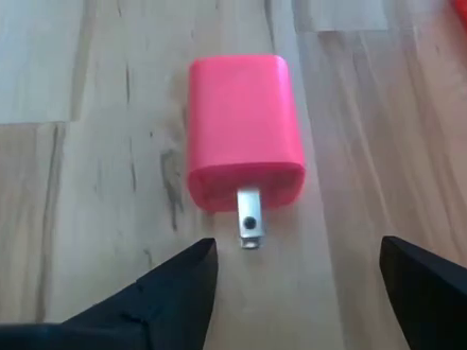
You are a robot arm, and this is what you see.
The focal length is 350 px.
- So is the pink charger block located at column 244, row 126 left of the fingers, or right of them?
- My answer: left.
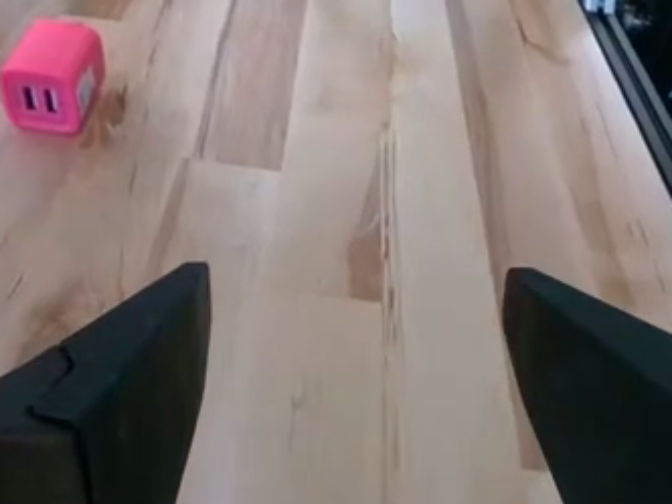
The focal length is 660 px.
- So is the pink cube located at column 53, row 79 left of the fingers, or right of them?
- My answer: left.
